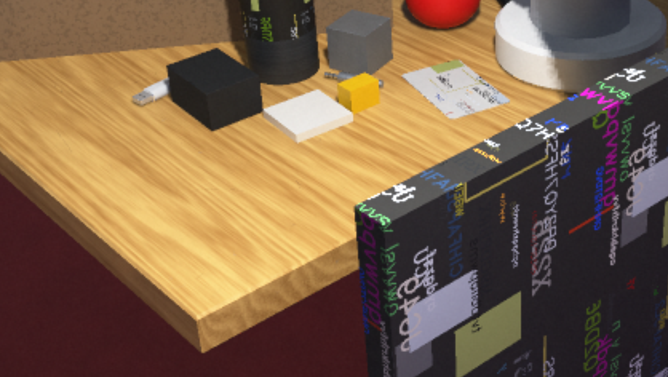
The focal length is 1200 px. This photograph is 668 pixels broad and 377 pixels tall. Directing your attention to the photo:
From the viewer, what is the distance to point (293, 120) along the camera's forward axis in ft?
3.03

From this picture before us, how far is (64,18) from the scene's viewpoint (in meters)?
1.05

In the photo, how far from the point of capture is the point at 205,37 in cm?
106.2

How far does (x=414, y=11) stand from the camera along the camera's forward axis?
103.9cm

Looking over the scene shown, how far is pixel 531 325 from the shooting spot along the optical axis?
0.60 metres

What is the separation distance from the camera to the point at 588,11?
92.8 centimetres

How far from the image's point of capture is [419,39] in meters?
1.04

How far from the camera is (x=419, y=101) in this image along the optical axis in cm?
94.8

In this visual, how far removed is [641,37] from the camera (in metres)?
0.94
